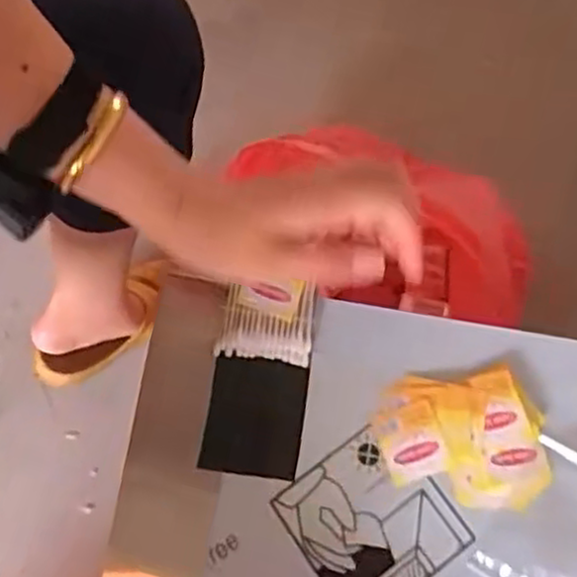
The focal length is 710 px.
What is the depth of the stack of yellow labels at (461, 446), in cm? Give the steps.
Edge pixels: (372, 436), (541, 436)
True size ≈ 10.6 cm
Size in pixels = 541 - 372 = 169 px
Distance = focal length · true size / size in pixels = 710 · 10.6 / 169 = 44.5 cm
